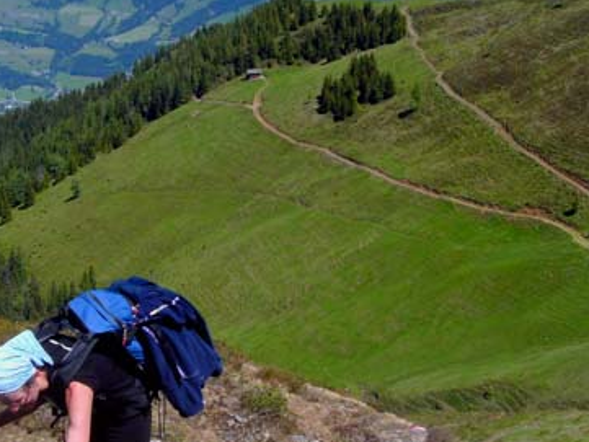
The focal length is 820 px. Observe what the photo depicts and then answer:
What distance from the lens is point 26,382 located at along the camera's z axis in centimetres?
721

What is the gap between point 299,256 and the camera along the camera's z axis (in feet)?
241

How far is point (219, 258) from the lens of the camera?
255 ft

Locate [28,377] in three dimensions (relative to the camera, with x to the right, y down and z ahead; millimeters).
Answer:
(-2327, 1373, 7190)

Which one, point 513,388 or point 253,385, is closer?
point 253,385

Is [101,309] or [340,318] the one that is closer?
[101,309]

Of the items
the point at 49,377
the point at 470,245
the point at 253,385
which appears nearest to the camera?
the point at 49,377

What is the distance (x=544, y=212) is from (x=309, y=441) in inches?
1924

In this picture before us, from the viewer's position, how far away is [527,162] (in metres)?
74.5

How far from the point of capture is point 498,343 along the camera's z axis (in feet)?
168

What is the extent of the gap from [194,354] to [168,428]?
1282cm

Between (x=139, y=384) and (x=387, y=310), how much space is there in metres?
53.5

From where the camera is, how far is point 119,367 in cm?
749

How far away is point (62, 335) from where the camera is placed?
25.4 feet

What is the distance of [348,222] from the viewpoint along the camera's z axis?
76.3 metres

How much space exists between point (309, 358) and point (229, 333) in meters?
9.63

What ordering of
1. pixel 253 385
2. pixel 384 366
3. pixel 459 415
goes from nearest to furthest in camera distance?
1. pixel 253 385
2. pixel 459 415
3. pixel 384 366

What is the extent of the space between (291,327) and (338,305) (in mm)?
4170

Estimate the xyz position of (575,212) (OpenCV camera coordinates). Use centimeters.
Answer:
(2242, -64, 6511)

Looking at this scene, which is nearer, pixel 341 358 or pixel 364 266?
pixel 341 358

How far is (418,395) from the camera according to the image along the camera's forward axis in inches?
1632

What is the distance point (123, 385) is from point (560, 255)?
55.7m

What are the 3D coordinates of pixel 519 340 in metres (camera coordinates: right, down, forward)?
(14.02, 7.42, 50.82)
